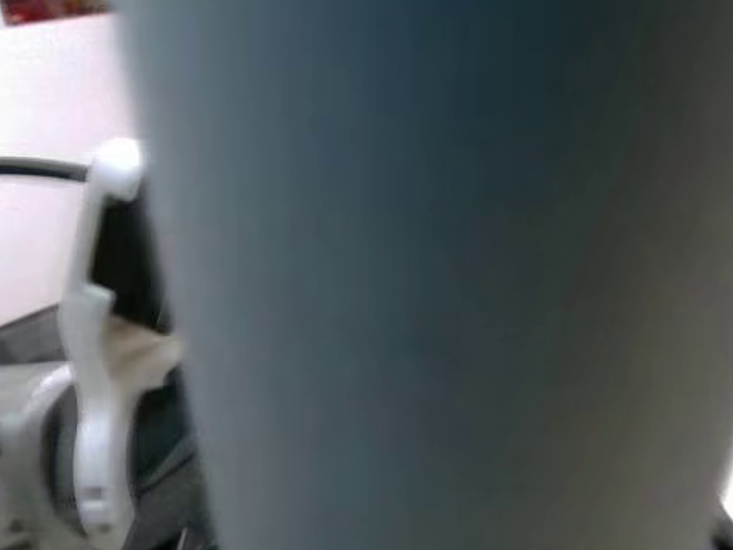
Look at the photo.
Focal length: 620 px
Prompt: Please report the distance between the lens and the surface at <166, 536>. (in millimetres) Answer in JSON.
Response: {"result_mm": 68}

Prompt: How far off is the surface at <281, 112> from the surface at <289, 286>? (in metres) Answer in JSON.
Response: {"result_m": 0.013}

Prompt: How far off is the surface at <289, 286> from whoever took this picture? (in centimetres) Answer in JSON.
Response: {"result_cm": 4.7}

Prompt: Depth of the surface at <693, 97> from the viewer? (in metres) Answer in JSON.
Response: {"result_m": 0.039}

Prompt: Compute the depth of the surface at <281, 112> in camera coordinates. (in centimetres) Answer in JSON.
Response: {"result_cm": 4.2}

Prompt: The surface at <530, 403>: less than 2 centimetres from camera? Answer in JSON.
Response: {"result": false}

